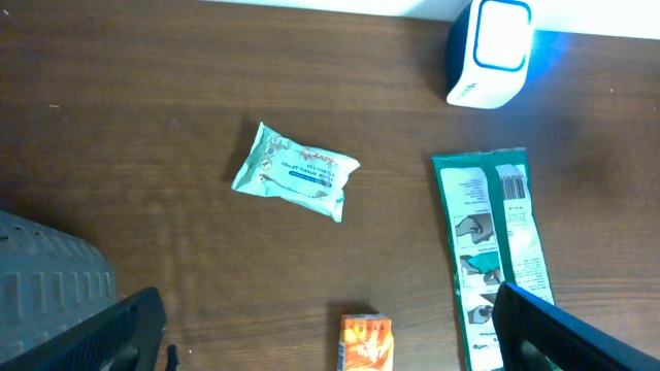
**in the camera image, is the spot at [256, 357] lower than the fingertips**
Yes.

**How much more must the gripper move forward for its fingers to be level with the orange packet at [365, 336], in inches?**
Still 7.1 inches.

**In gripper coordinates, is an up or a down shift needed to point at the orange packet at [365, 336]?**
You'd move down.

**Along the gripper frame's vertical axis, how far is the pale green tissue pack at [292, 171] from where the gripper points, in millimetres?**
Go 76 millimetres down.

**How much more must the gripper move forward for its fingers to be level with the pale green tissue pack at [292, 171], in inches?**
Still 10.5 inches.

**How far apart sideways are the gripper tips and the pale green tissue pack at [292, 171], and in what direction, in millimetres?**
It comes to 43 millimetres left.

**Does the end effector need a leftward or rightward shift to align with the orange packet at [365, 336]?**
For the orange packet at [365, 336], it's right.

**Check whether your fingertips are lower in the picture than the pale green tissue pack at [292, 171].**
Yes.

